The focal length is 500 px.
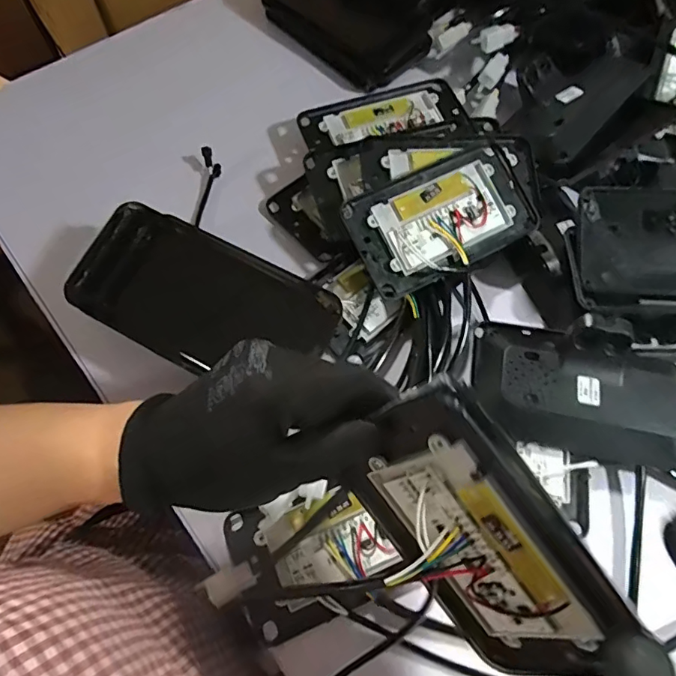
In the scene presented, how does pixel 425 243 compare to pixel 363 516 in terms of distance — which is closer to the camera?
pixel 363 516

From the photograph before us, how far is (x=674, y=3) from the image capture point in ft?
1.716

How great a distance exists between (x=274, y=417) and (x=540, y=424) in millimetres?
228

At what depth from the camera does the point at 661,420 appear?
1.169 feet

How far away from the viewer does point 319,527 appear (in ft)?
1.142

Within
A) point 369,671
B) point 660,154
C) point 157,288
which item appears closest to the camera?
point 369,671

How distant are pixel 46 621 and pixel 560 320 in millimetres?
394

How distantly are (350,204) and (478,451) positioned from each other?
0.253 meters

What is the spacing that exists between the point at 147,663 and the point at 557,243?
0.429 meters

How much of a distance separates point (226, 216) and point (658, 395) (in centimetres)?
37.8

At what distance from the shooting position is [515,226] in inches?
16.74

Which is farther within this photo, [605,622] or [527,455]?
[527,455]

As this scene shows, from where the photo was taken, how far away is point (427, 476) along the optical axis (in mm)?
227

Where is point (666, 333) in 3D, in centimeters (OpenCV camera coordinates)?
(27.1, -0.4, 41.2)

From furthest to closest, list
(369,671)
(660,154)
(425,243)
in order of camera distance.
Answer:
1. (660,154)
2. (425,243)
3. (369,671)

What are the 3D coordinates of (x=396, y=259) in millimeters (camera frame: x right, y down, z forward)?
(47, -63, 399)

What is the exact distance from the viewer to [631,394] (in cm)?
36.4

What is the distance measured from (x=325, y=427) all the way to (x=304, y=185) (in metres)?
0.303

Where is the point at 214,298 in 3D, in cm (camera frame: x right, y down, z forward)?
(-9.0, -2.9, 36.3)

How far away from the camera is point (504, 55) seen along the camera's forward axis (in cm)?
49.4

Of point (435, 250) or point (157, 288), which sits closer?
point (157, 288)

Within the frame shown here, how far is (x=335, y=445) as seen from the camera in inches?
8.94

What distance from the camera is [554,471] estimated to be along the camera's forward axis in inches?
14.19
